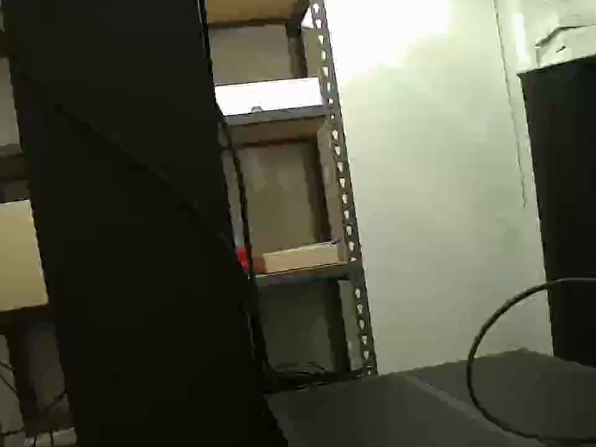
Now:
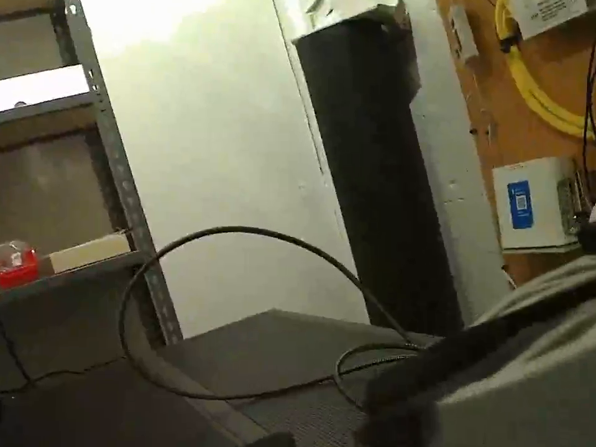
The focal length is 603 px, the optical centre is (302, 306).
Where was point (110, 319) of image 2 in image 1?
[301, 326]
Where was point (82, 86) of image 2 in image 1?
[317, 98]
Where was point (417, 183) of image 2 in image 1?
out of view
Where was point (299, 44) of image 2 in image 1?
[525, 77]
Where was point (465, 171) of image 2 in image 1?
out of view
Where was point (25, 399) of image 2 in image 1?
[290, 397]
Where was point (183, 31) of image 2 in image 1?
[408, 53]
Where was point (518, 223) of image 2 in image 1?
out of view
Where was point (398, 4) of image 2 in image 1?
out of view
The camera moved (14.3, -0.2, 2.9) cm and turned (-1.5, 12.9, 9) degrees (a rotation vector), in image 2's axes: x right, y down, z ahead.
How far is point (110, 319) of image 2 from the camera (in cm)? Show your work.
Same point in image 1: (301, 326)
Lens distortion: small
With the camera's turn undone = (301, 326) rotated by (1.5, -12.9, -9) degrees = (165, 321)
Shift in x = 165 - 110 = 55 px
Pixels from centre = 165 - 302 = -137 px
Depth = (focal length × move right - pixels from centre × move ahead) / shift = (603 × 14.3 - (-137) × 2.9) / 55 = (8622.9 - (-397.3)) / 55 = 9020.2 / 55 = 164.0 cm
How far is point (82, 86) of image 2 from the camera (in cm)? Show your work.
Same point in image 1: (317, 98)
Lens distortion: too large to triangulate
Depth ≈ 136.2 cm
